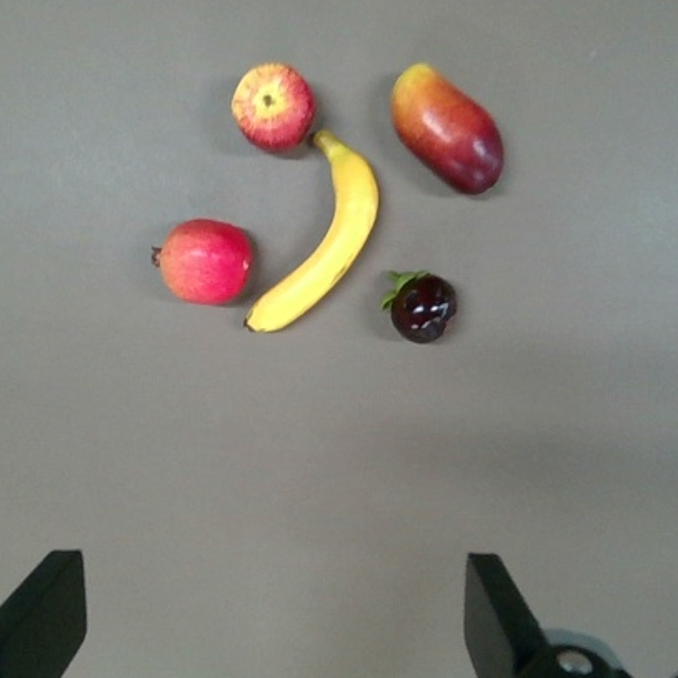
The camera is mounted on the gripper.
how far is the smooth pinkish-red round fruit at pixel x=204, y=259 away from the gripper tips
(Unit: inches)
16.2in away.
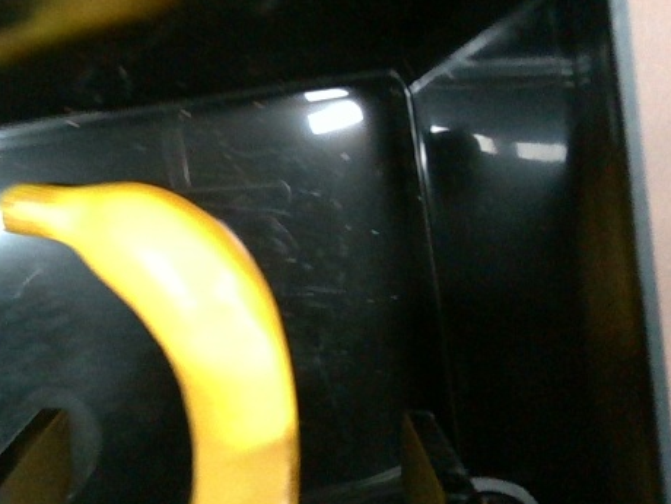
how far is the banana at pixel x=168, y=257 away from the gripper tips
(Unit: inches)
2.4in away.
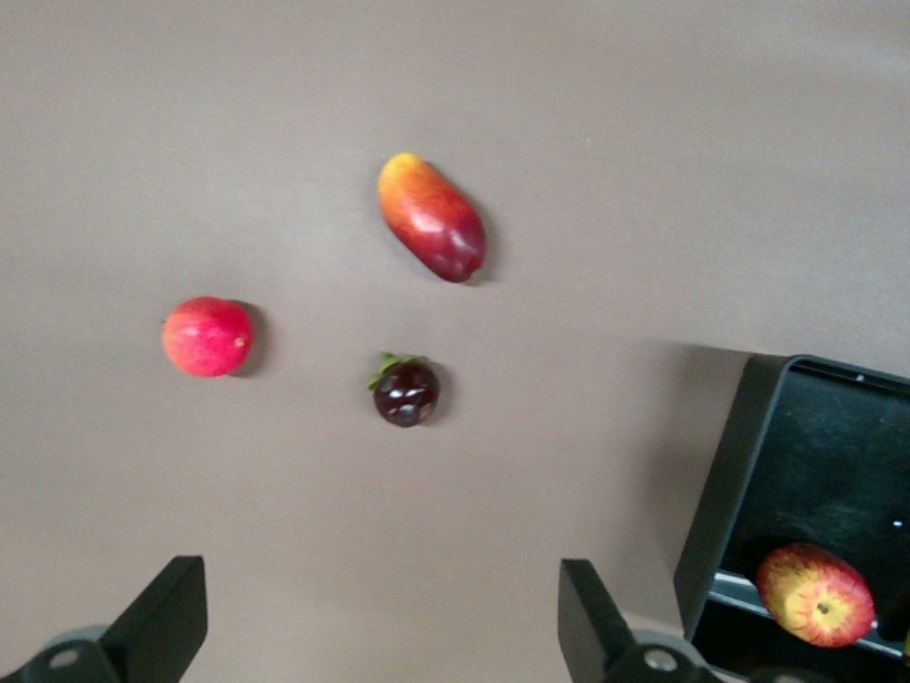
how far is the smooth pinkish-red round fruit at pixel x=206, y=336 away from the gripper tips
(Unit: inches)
16.7in away.
